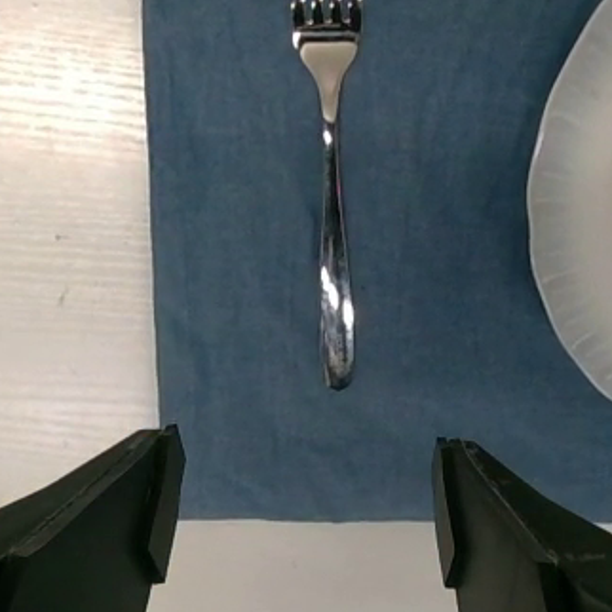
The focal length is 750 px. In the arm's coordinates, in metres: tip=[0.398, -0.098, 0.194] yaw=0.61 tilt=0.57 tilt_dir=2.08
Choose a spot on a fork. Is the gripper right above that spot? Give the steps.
Fork: at (333, 191)
Going straight down, the gripper lands at: (296, 279)
Error right in the picture ≈ 0.016 m
Error up in the picture ≈ 0.037 m
Picture right, in the arm's axes = (cos(yaw), sin(yaw)) = (cos(0.61), sin(0.61)) = (0.820, 0.573)
Picture up, in the arm's axes = (-sin(yaw), cos(yaw)) = (-0.573, 0.820)
Move = error right × picture right + error up × picture up = 0.016 × (0.820, 0.573) + 0.037 × (-0.573, 0.820) = (-0.008, 0.040) m
Target = tip + move = (0.398, -0.098) + (-0.008, 0.040) = (0.390, -0.058) m
Distance to move = √((-0.008)² + 0.040²) = 0.041 m
Lined up (within 0.02 m)? 0.041 ≥ 0.02, so no
